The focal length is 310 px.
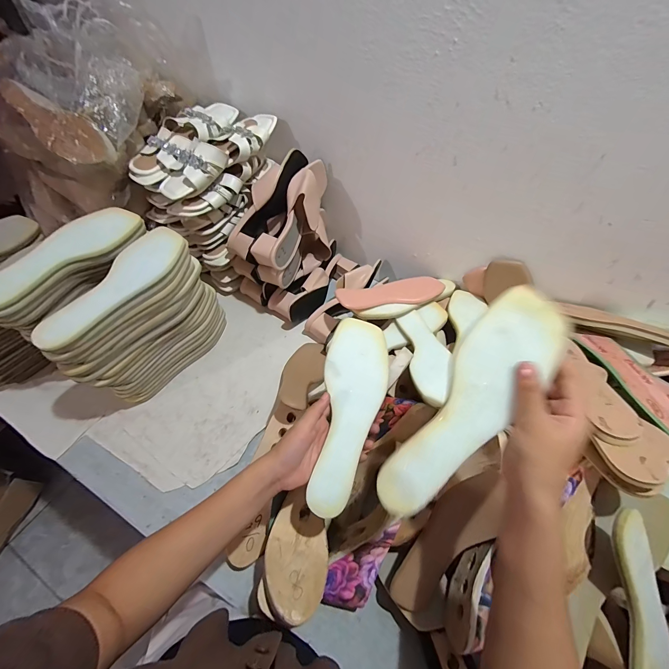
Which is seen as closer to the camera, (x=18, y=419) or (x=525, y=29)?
(x=525, y=29)

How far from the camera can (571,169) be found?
445 mm

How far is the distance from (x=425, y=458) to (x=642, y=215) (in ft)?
1.54

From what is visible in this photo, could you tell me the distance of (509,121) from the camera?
44.2 centimetres

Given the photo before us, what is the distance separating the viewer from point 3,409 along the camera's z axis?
56.3 centimetres

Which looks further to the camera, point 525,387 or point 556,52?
point 556,52

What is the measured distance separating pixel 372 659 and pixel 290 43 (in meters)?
0.95

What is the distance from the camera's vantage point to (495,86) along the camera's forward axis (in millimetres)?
422

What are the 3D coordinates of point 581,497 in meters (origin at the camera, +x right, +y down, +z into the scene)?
(0.294, 0.194, 0.370)

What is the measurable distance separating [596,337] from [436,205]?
356mm

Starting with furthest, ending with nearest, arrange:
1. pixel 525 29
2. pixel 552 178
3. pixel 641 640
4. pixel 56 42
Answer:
1. pixel 56 42
2. pixel 552 178
3. pixel 525 29
4. pixel 641 640

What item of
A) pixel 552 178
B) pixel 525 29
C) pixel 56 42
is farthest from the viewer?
pixel 56 42

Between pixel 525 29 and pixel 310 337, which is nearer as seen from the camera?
pixel 525 29

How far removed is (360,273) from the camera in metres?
0.69

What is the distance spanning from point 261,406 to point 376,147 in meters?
0.53

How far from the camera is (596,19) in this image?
1.123 feet

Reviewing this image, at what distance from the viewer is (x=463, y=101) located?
45.3 cm

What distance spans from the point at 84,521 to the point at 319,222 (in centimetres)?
136.0

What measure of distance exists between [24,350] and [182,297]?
11.83 inches

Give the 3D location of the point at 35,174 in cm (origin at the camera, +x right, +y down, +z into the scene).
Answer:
(-56.5, -30.2, 58.6)

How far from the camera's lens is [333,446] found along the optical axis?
0.39 metres

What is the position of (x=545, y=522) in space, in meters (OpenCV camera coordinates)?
(0.170, 0.152, 0.251)

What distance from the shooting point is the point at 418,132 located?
52.0 cm
